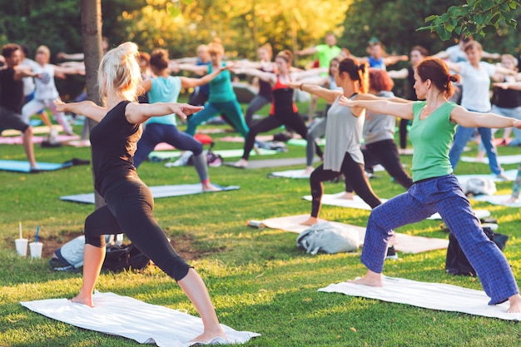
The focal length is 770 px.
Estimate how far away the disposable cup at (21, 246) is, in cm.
742.2
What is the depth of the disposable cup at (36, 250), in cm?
733.6
